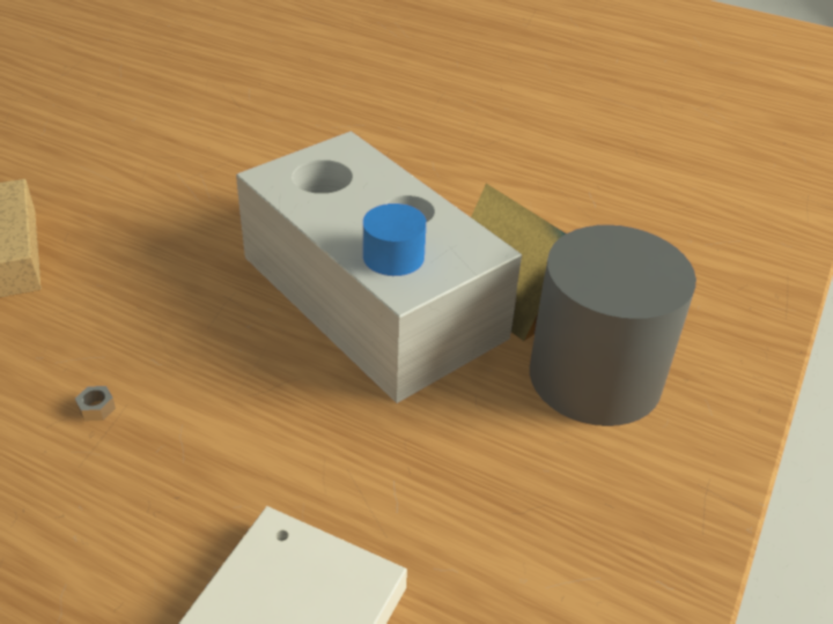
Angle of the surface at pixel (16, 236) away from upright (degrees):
90
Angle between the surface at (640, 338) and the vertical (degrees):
0
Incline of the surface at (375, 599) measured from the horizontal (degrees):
0
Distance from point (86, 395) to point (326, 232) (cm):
11.7
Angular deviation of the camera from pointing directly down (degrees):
48
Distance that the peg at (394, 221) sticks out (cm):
1.8
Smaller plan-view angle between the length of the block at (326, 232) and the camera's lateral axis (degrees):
51
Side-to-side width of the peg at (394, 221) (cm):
2.5
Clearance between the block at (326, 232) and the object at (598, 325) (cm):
1.3
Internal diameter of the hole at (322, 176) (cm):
2.8
